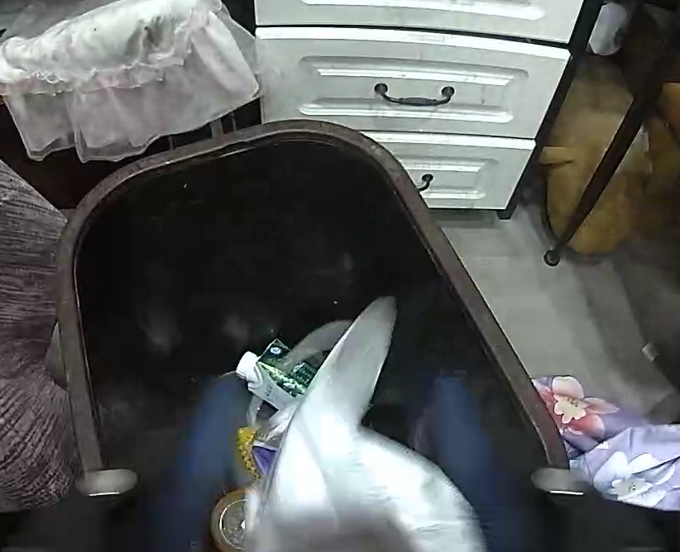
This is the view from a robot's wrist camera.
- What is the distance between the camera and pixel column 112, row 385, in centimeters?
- Estimated at 25.5 cm.
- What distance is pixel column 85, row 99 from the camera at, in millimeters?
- Depth: 586 mm.
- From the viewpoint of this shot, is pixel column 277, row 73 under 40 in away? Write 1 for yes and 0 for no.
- 1
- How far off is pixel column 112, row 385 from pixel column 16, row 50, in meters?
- Looks like 0.564 m.
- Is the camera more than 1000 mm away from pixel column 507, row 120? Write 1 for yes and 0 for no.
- 0
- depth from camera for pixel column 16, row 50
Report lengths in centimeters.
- The depth is 54.2 cm.
